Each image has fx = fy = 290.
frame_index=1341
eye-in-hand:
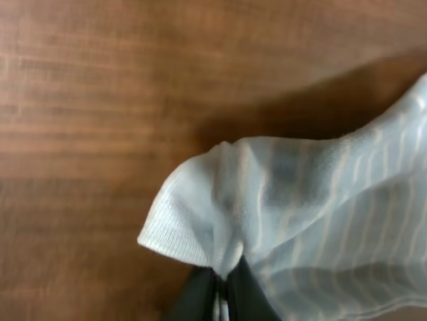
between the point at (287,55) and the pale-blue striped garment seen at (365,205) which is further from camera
the pale-blue striped garment seen at (365,205)
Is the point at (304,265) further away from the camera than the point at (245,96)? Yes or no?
yes
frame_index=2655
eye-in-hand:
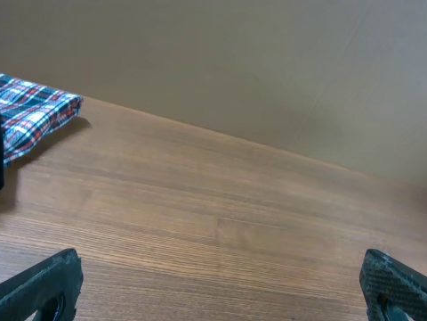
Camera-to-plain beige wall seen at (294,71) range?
22.3 inches
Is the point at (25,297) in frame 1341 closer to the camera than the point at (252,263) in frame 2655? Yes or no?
yes
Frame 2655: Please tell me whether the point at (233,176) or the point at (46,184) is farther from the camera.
the point at (233,176)
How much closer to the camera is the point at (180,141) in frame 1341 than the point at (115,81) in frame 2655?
18.9 inches
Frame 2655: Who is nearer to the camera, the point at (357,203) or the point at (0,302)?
the point at (0,302)
